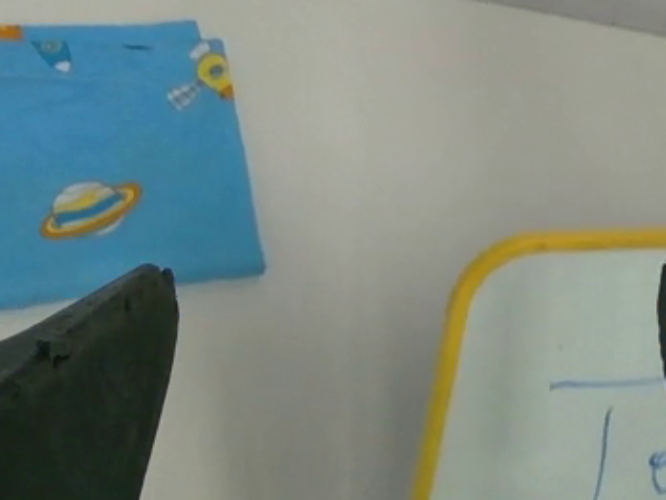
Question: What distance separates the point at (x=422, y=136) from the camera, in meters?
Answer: 0.57

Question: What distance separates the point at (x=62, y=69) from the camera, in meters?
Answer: 0.51

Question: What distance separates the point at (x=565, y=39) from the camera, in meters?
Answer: 0.66

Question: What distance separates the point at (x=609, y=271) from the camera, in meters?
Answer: 0.27

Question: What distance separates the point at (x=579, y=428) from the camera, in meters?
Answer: 0.30

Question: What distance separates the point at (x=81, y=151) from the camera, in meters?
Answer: 0.49

